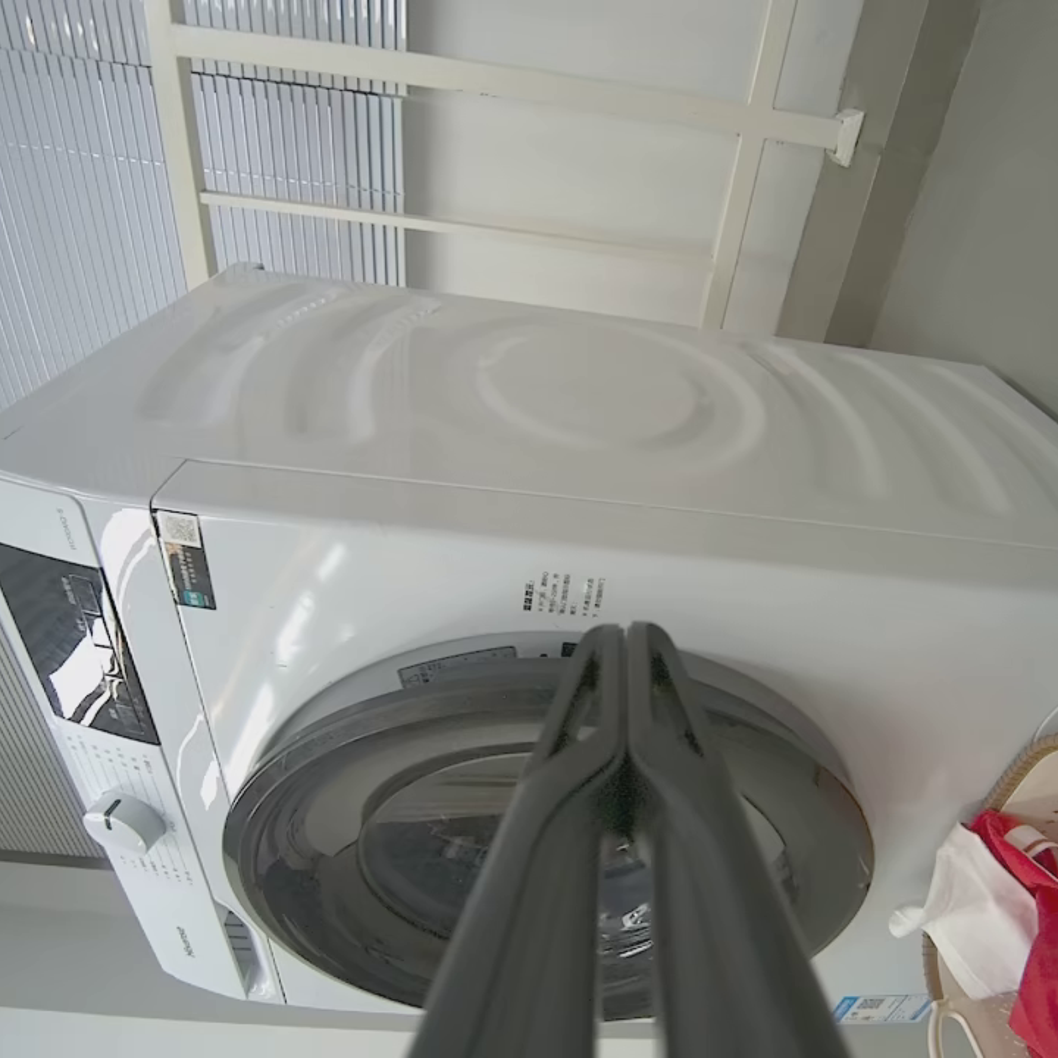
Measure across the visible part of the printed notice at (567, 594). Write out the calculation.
Actual span ≈ 4.9 cm
Opposite edges: (524, 592), (604, 596)
Apparent span = √((604 - 524)² + (596 - 592)²) = 80 px
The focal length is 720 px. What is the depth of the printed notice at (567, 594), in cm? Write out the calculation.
Depth = focal length · actual span / apparent span = 720 · 4.9 / 80 = 44.1 cm
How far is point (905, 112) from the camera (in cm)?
96.8
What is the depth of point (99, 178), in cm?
118.1
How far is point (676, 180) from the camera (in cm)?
116.7
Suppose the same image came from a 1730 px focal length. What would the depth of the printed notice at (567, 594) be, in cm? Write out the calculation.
Depth = focal length · actual span / apparent span = 1730 · 4.9 / 80 = 106.0 cm
